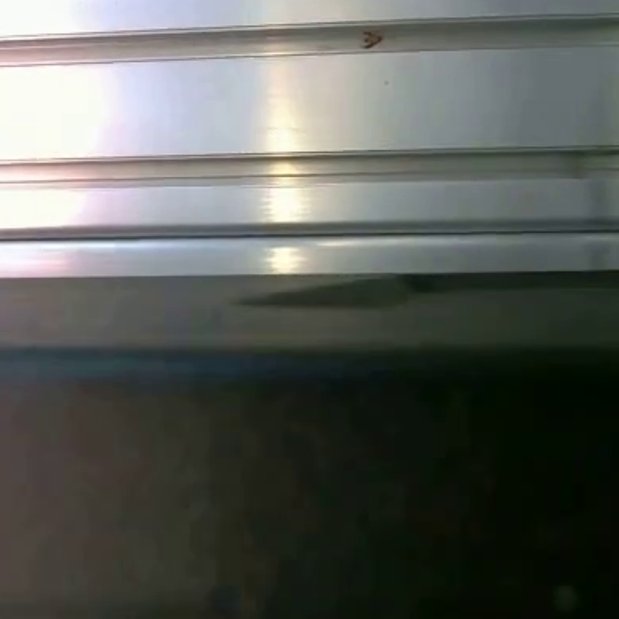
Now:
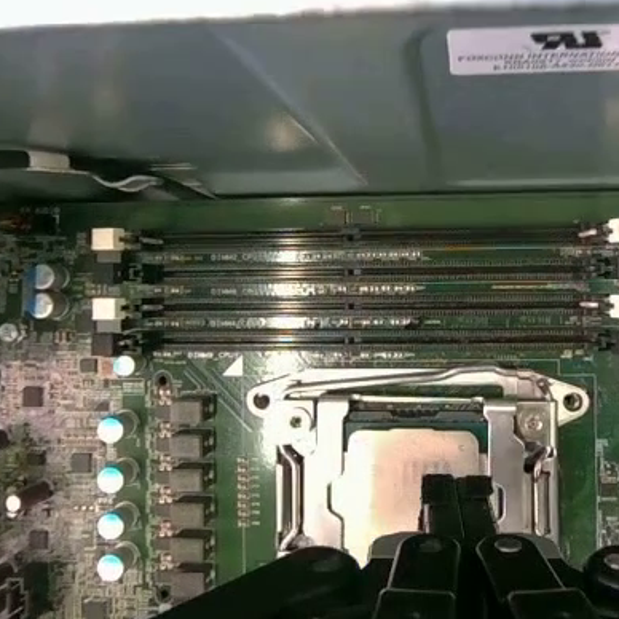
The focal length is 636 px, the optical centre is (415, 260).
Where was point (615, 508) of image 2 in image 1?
out of view
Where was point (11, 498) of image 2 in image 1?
out of view
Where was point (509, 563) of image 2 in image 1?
on the gripper
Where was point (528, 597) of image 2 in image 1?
on the gripper
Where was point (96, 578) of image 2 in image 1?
out of view
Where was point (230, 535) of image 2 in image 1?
out of view
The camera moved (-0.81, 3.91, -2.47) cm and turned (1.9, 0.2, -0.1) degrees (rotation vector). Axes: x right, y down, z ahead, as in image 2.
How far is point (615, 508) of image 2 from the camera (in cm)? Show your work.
Same point in image 1: out of view, so can't triangulate
Depth by eye ~ 18.7 cm
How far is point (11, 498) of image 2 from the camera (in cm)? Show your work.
Same point in image 1: out of view, so can't triangulate
Depth by eye ~ 18.7 cm
